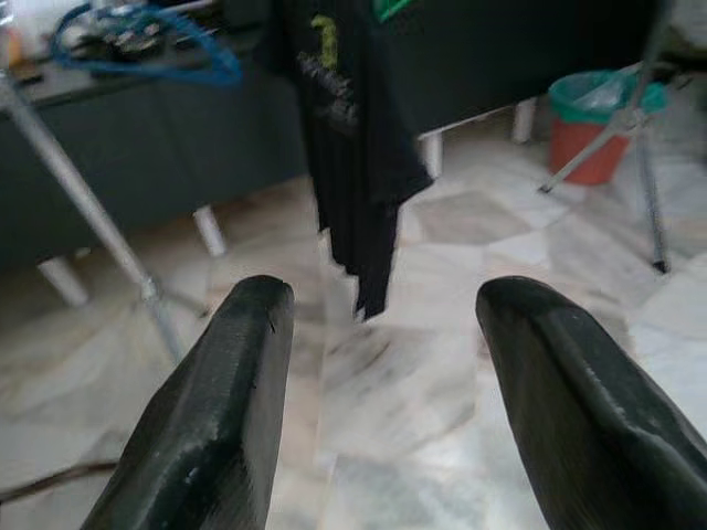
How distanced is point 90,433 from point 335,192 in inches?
26.37

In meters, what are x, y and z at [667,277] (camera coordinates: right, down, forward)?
(0.685, 0.020, 1.034)

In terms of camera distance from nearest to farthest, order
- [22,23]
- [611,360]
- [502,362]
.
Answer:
1. [611,360]
2. [502,362]
3. [22,23]

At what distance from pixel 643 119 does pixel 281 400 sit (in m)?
1.108

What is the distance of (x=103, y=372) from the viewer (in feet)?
3.220

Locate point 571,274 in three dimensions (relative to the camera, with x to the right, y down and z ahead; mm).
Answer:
(484, 14, 1067)

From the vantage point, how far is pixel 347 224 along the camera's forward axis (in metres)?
0.749

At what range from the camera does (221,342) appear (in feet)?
0.224

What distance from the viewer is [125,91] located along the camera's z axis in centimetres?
85.8

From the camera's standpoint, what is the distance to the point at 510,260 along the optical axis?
1123 mm

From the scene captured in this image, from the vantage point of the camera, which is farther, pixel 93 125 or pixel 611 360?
pixel 93 125

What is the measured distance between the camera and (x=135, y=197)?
3.217 ft

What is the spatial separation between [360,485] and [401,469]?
0.074 m

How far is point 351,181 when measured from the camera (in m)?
0.655

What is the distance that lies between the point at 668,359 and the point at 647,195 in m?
0.363

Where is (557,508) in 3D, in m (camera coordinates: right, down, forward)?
(0.030, 0.037, 0.071)

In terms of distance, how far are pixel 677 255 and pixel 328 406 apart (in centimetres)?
88.9

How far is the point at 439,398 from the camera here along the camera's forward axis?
87.0 cm

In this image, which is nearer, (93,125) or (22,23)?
(93,125)

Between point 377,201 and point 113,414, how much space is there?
0.714 meters

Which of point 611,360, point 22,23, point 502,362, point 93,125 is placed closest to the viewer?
point 611,360

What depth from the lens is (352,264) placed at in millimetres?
795
